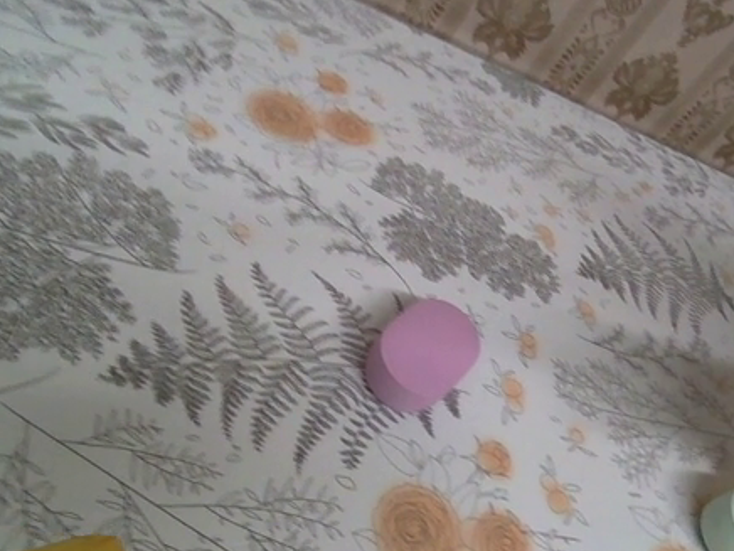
sensor-to-pink case at pixel (423, 354) distance = 0.290 m
sensor-to-point (377, 157) distance = 0.399 m
sensor-to-point (191, 59) distance = 0.380 m
